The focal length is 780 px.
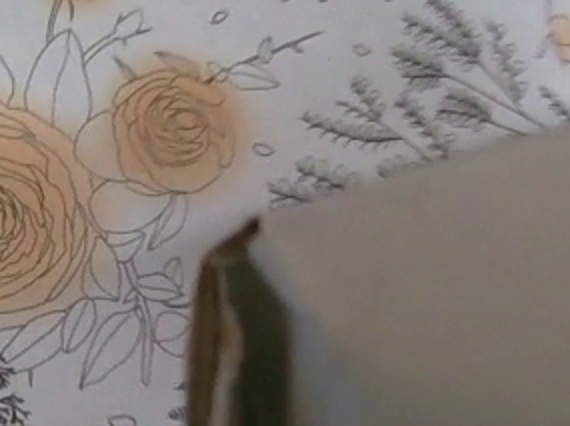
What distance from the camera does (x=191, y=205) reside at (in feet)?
0.535

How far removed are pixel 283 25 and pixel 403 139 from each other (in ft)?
0.127

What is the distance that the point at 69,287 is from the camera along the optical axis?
5.83 inches

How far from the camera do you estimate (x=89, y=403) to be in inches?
5.71

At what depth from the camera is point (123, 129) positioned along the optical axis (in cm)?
16.0

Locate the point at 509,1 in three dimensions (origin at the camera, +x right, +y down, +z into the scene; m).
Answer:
(0.059, -0.055, 0.217)

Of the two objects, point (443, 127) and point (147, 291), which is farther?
point (443, 127)

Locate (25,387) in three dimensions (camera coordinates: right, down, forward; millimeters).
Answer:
(-48, 32, 140)

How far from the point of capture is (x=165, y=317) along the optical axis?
0.510 feet

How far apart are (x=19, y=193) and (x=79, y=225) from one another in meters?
0.012

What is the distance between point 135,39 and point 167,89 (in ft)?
0.039

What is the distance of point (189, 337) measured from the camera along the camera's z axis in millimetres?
157

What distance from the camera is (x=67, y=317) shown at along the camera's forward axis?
147 mm

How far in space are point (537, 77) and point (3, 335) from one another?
15.3cm

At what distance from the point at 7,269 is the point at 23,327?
11mm

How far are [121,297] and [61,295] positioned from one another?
1.2 centimetres

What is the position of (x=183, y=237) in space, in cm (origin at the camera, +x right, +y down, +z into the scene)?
(-2.1, 0.5, 16.1)

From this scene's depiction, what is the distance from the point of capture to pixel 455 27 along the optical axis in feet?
0.677

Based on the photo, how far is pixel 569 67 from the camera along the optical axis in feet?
0.732
